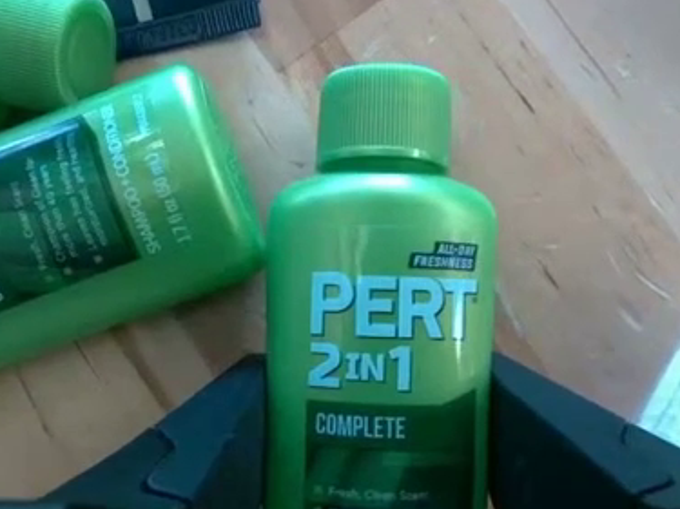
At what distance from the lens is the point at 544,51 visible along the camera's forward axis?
11.4 centimetres

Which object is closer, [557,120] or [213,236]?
[213,236]

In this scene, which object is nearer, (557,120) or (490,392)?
(490,392)

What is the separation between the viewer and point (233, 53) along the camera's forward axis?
4.61 inches

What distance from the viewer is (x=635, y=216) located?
112 mm

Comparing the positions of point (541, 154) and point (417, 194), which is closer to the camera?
point (417, 194)

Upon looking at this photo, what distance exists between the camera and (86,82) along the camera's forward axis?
10.4cm

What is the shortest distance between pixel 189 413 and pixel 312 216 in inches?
1.30

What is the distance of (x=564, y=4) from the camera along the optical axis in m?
0.115

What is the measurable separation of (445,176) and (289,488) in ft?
0.176

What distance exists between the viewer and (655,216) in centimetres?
11.1

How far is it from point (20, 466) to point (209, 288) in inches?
2.27

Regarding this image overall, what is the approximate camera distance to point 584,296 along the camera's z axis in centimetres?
11.1

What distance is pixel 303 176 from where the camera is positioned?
0.115 metres

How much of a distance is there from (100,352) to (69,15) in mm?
62

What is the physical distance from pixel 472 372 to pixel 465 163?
4.4 centimetres

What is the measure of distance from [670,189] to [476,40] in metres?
0.046

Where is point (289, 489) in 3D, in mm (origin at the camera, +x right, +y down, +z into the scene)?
(-8, 35, 86)

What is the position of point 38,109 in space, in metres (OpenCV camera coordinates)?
(-0.053, -0.026, 0.102)

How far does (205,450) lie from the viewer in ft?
0.219

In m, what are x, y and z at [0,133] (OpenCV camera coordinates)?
(-0.058, -0.021, 0.099)
